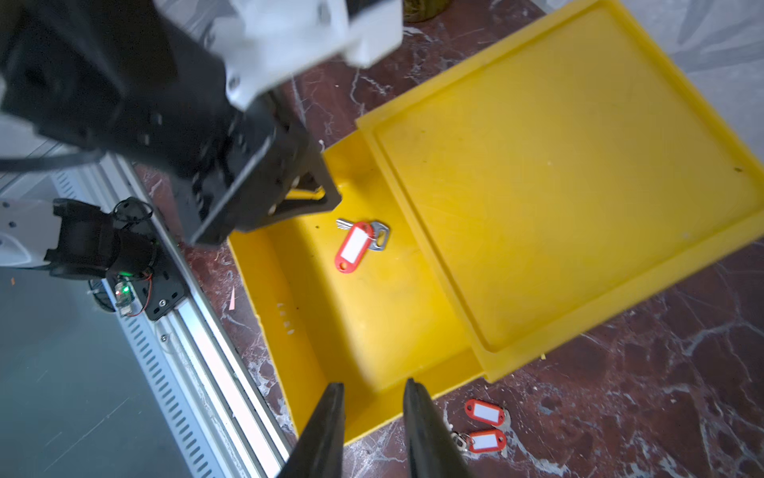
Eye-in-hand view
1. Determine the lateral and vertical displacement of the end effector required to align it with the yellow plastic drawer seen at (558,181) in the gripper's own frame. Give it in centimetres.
12.1 to the right, 4.1 up
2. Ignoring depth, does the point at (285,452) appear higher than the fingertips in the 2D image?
nope
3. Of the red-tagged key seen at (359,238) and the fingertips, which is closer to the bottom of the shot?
the fingertips
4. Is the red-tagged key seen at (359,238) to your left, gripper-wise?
yep
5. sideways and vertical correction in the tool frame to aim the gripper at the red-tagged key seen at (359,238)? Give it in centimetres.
1.5 to the left, 2.3 down
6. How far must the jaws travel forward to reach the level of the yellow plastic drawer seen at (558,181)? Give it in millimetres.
112
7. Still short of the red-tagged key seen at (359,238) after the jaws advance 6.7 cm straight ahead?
yep
